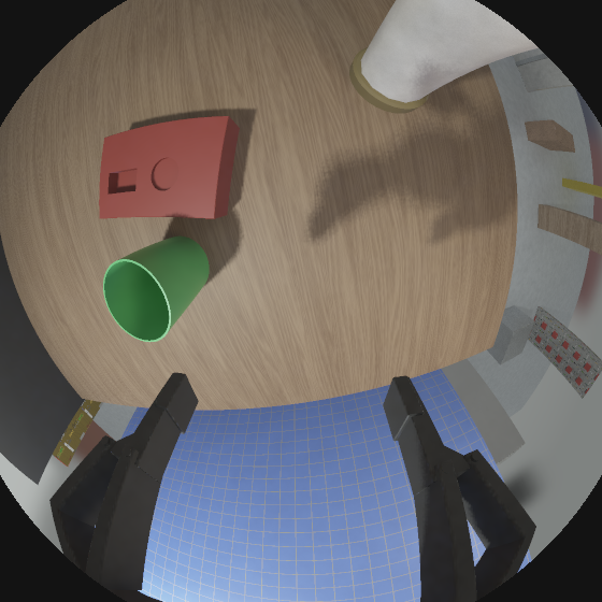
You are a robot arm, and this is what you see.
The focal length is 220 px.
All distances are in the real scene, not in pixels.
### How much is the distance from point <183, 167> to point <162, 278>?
104mm

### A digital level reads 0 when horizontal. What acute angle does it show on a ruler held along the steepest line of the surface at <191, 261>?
88°

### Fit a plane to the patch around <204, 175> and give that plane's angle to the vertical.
90°

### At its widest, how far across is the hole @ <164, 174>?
33mm

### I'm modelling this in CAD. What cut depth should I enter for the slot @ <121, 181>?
15mm

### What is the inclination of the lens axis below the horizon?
63°

